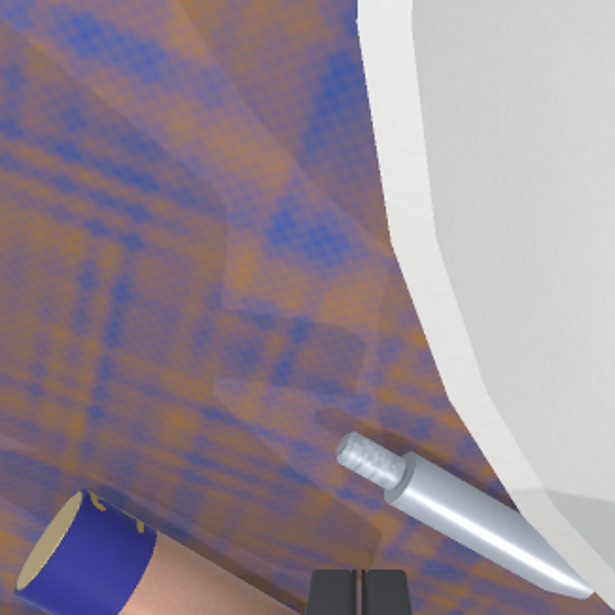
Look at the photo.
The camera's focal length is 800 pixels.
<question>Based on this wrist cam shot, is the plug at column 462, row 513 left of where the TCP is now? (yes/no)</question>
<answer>No</answer>
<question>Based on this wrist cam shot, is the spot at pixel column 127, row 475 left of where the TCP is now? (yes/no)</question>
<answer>Yes</answer>
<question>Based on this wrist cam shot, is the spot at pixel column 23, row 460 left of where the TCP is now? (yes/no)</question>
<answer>Yes</answer>
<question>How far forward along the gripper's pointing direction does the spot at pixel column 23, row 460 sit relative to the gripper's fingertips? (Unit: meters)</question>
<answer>0.016m</answer>
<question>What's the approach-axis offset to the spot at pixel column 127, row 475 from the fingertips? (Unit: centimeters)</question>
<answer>1.3cm</answer>
